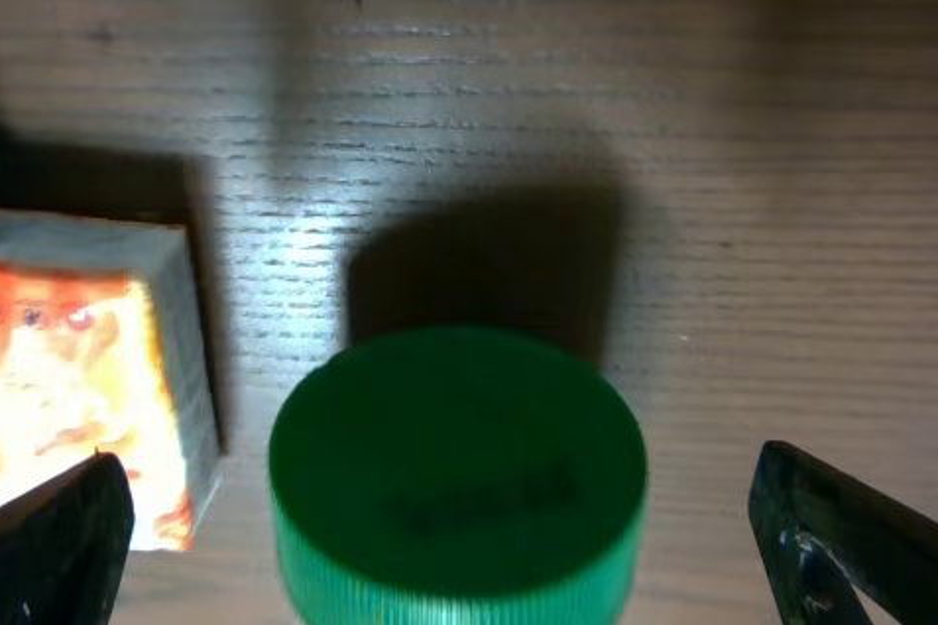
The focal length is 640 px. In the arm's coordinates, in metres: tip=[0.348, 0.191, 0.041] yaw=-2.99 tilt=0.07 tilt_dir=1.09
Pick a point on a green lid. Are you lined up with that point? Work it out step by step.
Green lid: at (459, 443)
Going straight down, the gripper lands at: (428, 495)
Error right in the image ≈ 0.005 m
Error up in the image ≈ -0.002 m
Image right, in the arm's axes = (cos(yaw), sin(yaw)) = (cos(-2.99), sin(-2.99)) = (-0.989, -0.151)
Image up, in the arm's axes = (-sin(yaw), cos(yaw)) = (0.151, -0.989)
Move = error right · image right + error up · image up = 0.005 · (-0.989, -0.151) + (-0.002) · (0.151, -0.989) = (-0.005, 0.001) m
Goal = tip + move = (0.348, 0.191) + (-0.005, 0.001) = (0.343, 0.192) m
Distance to move = √((-0.005)² + 0.001²) = 0.005 m
Lined up (within 0.02 m)? 0.005 < 0.02, so yes
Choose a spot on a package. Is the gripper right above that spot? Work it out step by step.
Package: at (48, 295)
Going straight down, the gripper lands at: (428, 495)
Error right in the image ≈ -0.067 m
Error up in the image ≈ 0.020 m
Image right, in the arm's axes = (cos(yaw), sin(yaw)) = (cos(-2.99), sin(-2.99)) = (-0.989, -0.151)
Image up, in the arm's axes = (-sin(yaw), cos(yaw)) = (0.151, -0.989)
Move = error right · image right + error up · image up = -0.067 · (-0.989, -0.151) + 0.020 · (0.151, -0.989) = (0.069, -0.010) m
Goal = tip + move = (0.348, 0.191) + (0.069, -0.010) = (0.417, 0.181) m
Distance to move = √(0.069² + (-0.010)²) = 0.070 m
Lined up (within 0.02 m)? 0.070 ≥ 0.02, so no
